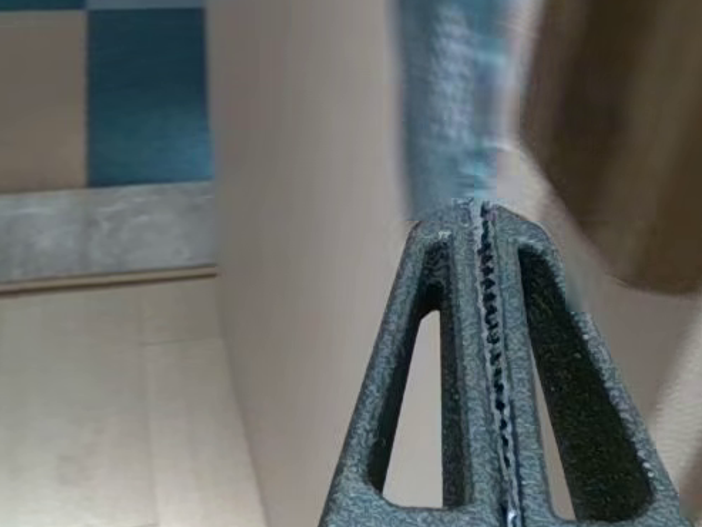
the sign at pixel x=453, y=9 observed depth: 0.6 ft
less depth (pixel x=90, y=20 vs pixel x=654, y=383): Pixel x=654, y=383
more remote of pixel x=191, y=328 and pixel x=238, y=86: Pixel x=191, y=328
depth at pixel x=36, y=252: 4.8 ft
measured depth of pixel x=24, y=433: 4.0 ft
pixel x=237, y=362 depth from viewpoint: 4.0 ft
